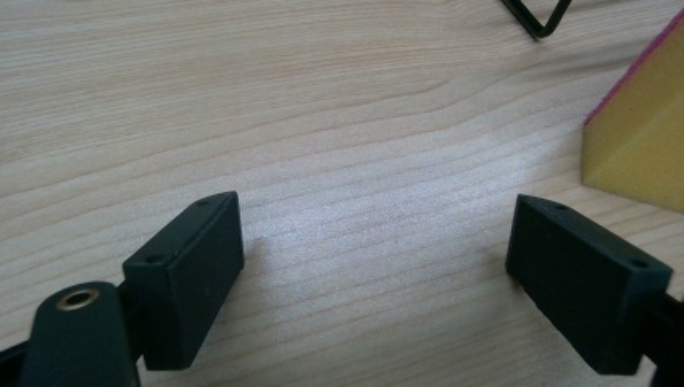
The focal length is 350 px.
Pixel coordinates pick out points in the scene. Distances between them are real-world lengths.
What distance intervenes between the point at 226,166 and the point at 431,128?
0.073m

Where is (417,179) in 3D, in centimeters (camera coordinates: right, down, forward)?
(2.5, -0.5, 11.6)

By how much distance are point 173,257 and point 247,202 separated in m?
0.051

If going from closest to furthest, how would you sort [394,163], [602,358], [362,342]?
[602,358]
[362,342]
[394,163]

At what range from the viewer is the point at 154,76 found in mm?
138

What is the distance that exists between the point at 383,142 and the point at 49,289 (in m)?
0.110

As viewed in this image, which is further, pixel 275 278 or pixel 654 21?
pixel 654 21

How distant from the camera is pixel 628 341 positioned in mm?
63

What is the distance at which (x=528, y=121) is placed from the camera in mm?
129

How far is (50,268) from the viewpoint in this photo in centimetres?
10.1

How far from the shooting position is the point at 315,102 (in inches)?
5.20

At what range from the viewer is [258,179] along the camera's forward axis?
0.116 m

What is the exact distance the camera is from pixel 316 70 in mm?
140

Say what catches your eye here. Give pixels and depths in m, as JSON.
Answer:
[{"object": "sponge", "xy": [641, 137], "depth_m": 0.094}, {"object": "rack", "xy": [533, 23], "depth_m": 0.150}]

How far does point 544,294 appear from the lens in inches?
3.10

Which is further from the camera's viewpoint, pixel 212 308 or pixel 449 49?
pixel 449 49

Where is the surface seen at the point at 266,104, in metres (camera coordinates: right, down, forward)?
(-0.028, -0.034, 0.132)

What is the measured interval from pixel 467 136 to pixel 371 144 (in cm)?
3.5
